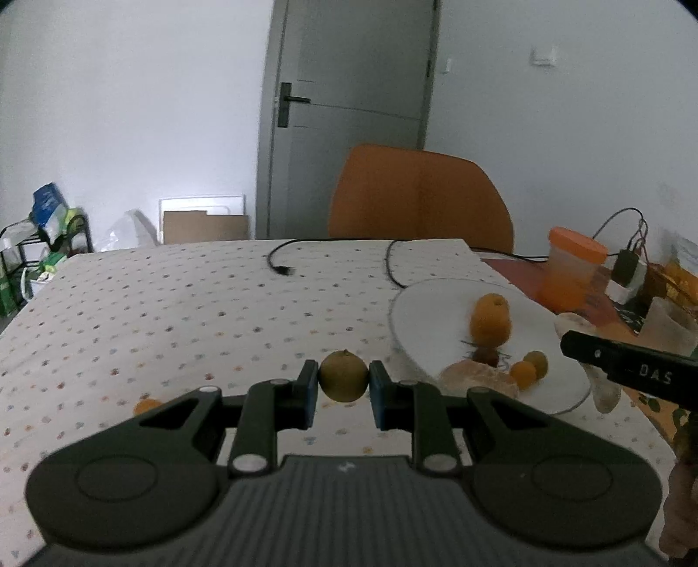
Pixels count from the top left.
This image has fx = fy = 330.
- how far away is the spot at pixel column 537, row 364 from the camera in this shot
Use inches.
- 10.0 in
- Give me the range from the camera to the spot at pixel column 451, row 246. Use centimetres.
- 54.9 cm
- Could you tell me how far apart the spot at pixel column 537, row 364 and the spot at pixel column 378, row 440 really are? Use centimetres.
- 16.3 cm
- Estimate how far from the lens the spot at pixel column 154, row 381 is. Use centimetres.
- 22.0 cm
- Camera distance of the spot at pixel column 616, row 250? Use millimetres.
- 661 mm
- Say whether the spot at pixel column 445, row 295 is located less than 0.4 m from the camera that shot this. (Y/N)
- Y
